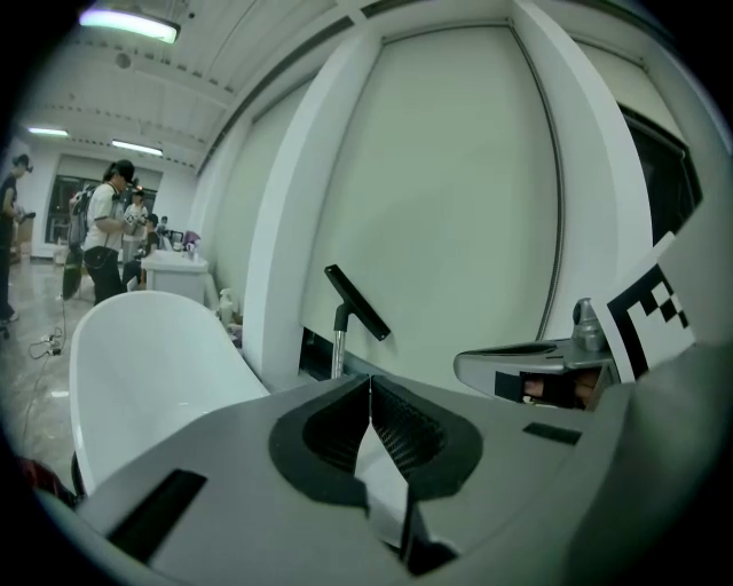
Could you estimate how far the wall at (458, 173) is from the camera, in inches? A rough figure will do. 16
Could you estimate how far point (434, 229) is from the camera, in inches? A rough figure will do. 17
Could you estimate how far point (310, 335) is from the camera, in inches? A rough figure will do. 41
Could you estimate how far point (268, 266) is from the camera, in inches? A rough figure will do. 22
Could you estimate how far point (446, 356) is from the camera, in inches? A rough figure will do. 16
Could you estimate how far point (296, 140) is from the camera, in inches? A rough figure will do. 21
